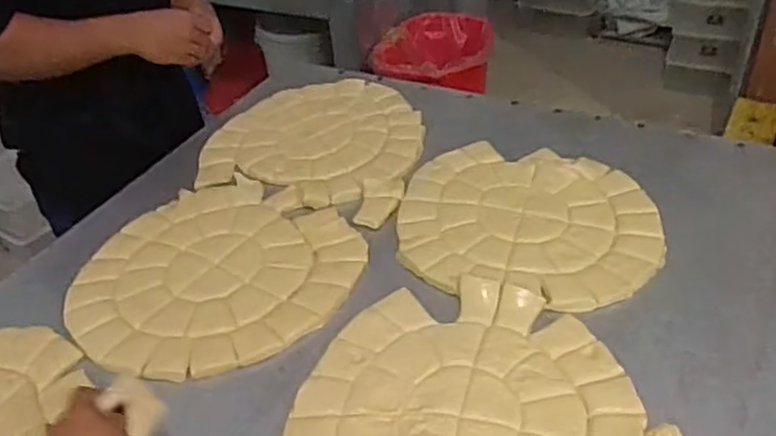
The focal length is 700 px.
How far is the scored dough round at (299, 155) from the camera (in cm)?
102.9
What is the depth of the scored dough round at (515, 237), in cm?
84.4
